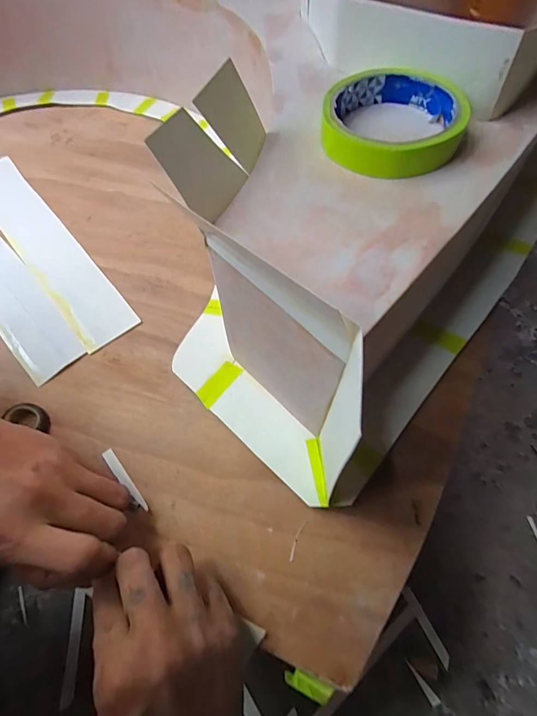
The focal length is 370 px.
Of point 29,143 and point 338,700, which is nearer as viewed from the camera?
point 338,700

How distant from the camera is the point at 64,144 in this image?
1.669ft

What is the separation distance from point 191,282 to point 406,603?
43.7cm

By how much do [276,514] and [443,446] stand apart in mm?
136

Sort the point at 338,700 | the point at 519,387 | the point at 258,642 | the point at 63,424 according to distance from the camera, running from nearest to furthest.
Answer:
the point at 258,642
the point at 63,424
the point at 338,700
the point at 519,387

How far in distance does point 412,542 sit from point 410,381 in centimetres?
11.5

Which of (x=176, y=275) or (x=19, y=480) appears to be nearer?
(x=19, y=480)

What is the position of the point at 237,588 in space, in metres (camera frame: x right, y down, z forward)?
(-0.021, 0.152, 0.243)

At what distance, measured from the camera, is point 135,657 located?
175mm

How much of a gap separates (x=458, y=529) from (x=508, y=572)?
0.067 meters

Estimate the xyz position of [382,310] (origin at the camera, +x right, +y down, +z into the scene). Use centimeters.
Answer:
(5.4, -2.2, 17.3)

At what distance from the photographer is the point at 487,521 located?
465mm

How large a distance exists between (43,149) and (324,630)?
636 mm

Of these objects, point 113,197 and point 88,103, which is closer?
point 113,197

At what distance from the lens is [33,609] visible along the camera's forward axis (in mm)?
449

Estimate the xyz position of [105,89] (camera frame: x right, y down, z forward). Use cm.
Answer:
(-24.7, -40.7, 56.0)

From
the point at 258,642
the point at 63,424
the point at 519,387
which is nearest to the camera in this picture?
the point at 258,642

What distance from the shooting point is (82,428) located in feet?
0.998

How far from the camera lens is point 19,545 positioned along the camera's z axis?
0.189 m

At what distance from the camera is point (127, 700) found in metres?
0.168

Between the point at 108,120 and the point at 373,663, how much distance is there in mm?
767

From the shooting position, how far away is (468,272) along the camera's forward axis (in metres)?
0.342

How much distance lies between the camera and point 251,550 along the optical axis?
0.833 ft
